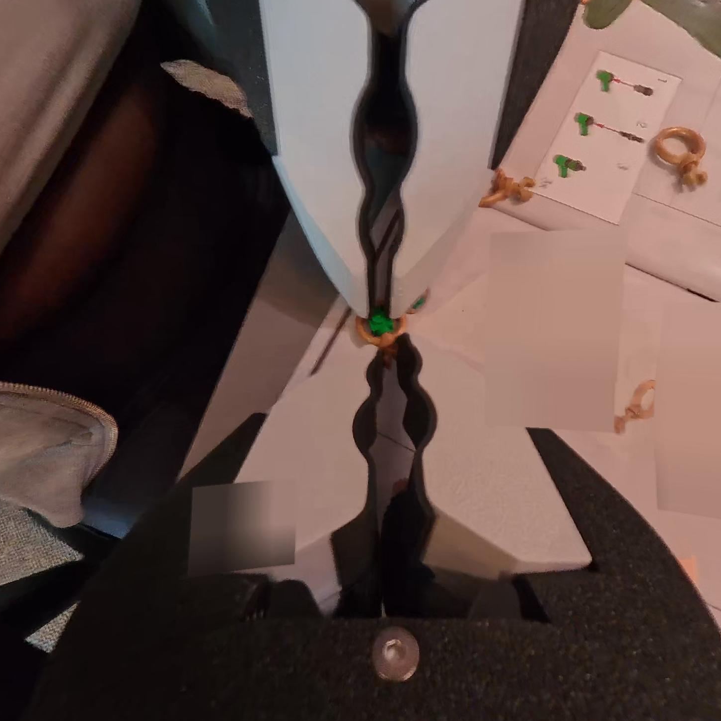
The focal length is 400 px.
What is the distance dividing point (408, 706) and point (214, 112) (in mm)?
317

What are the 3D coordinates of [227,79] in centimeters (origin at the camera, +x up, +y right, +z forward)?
(17.8, -8.1, 27.4)

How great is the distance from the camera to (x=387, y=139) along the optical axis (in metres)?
0.156

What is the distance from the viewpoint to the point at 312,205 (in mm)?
123

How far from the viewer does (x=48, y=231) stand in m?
0.196

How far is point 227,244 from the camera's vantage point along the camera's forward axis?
0.277 metres

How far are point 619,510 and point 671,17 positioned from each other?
0.225m

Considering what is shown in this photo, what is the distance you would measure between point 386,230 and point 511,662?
144 mm

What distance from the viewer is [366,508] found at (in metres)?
0.071

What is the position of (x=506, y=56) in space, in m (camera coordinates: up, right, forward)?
(0.076, 0.037, 0.100)

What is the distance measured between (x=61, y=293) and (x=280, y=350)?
0.428 ft

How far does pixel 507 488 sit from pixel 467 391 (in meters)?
0.031

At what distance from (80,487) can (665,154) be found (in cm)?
35.9

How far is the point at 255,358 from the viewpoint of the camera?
0.505 ft

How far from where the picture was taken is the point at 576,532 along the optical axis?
6.3 cm

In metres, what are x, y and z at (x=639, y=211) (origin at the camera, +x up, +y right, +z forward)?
(0.058, 0.110, 0.148)

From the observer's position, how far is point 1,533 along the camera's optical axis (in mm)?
903

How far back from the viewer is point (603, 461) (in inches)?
5.00
